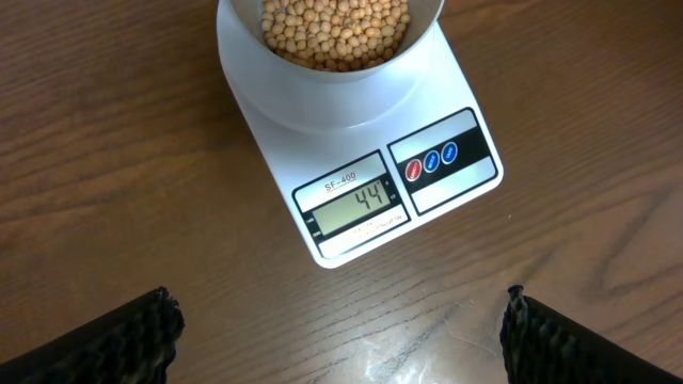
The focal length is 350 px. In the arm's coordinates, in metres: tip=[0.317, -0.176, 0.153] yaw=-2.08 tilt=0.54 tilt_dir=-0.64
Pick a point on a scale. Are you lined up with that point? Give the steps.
Scale: at (376, 143)
Going straight down, the gripper lands at: (326, 258)
Gap right in the image ≈ 0.033 m
Gap up in the image ≈ 0.079 m
Image right, in the arm's axes = (cos(yaw), sin(yaw)) = (cos(-2.08), sin(-2.08)) = (-0.487, -0.873)
Image up, in the arm's axes = (-sin(yaw), cos(yaw)) = (0.873, -0.487)
Move = gap right × image right + gap up × image up = 0.033 × (-0.487, -0.873) + 0.079 × (0.873, -0.487) = (0.053, -0.067) m
New position = tip + move = (0.317, -0.176) + (0.053, -0.067) = (0.370, -0.243) m
Distance to move = √(0.053² + (-0.067)²) = 0.085 m
Lined up (within 0.02 m)? 0.085 ≥ 0.02, so no
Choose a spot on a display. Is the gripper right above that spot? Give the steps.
Display: at (359, 203)
Going straight down, the gripper lands at: (326, 258)
Gap right in the image ≈ 0.022 m
Gap up in the image ≈ 0.037 m
Image right, in the arm's axes = (cos(yaw), sin(yaw)) = (cos(-2.08), sin(-2.08)) = (-0.487, -0.873)
Image up, in the arm's axes = (-sin(yaw), cos(yaw)) = (0.873, -0.487)
Move = gap right × image right + gap up × image up = 0.022 × (-0.487, -0.873) + 0.037 × (0.873, -0.487) = (0.022, -0.037) m
New position = tip + move = (0.317, -0.176) + (0.022, -0.037) = (0.339, -0.213) m
Distance to move = √(0.022² + (-0.037)²) = 0.043 m
Lined up (within 0.02 m)? 0.043 ≥ 0.02, so no
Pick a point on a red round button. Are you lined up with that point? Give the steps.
Red round button: at (413, 169)
Going straight down, the gripper lands at: (326, 258)
Gap right in the image ≈ 0.059 m
Gap up in the image ≈ 0.062 m
Image right, in the arm's axes = (cos(yaw), sin(yaw)) = (cos(-2.08), sin(-2.08)) = (-0.487, -0.873)
Image up, in the arm's axes = (-sin(yaw), cos(yaw)) = (0.873, -0.487)
Move = gap right × image right + gap up × image up = 0.059 × (-0.487, -0.873) + 0.062 × (0.873, -0.487) = (0.025, -0.082) m
New position = tip + move = (0.317, -0.176) + (0.025, -0.082) = (0.342, -0.258) m
Distance to move = √(0.025² + (-0.082)²) = 0.086 m
Lined up (within 0.02 m)? 0.086 ≥ 0.02, so no
